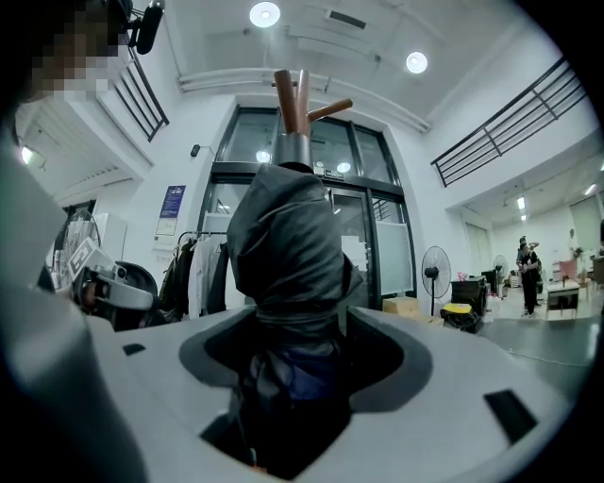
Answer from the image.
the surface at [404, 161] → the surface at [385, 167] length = 49.0 cm.
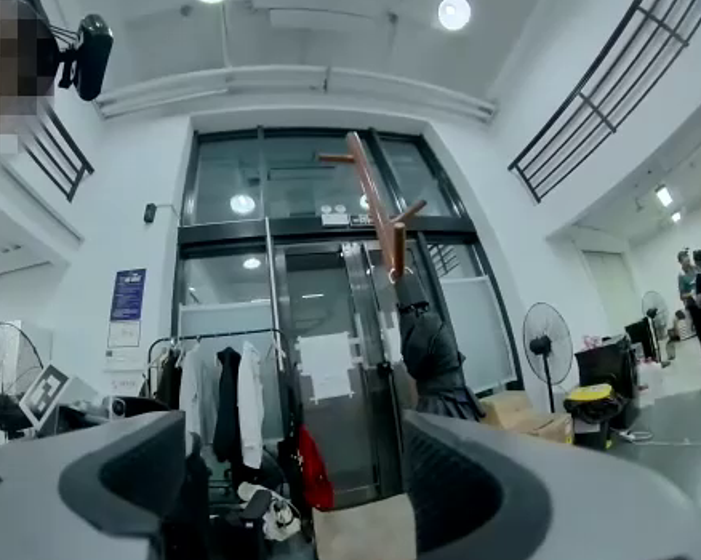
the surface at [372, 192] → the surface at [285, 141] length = 321.2 cm.
